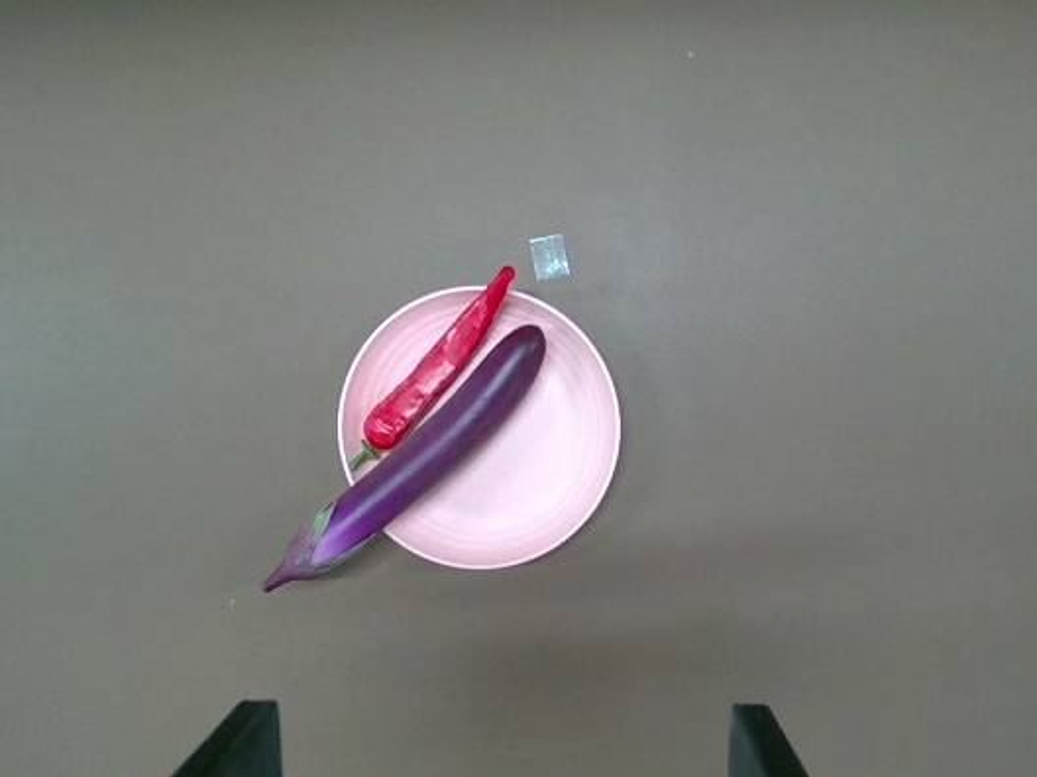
The real-world length of the eggplant comes to approximately 0.242 m.
Measured across, the eggplant comes to 0.035 m.
The pink plate at [535, 483] and the eggplant at [478, 409] sit about 0.077 m from each other.
